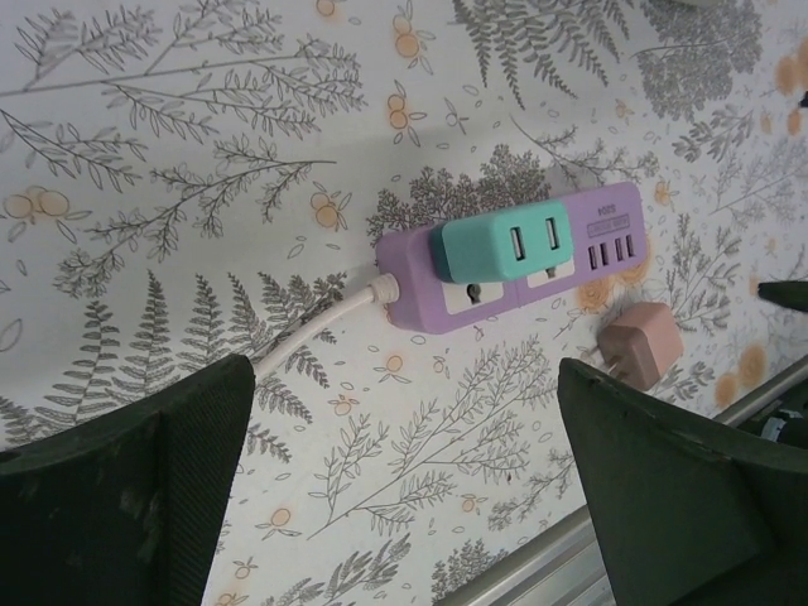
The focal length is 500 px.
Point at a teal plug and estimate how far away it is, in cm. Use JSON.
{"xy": [506, 245], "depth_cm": 18.2}
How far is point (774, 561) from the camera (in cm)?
6.3
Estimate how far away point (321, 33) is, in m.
0.222
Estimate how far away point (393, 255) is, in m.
0.224
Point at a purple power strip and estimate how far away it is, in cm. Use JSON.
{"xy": [607, 221], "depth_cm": 27.3}
